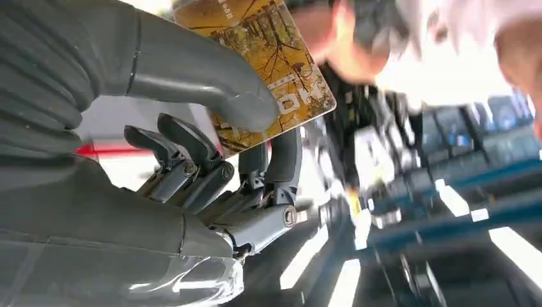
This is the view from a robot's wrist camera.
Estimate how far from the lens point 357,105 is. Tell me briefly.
Depth: 7 ft.
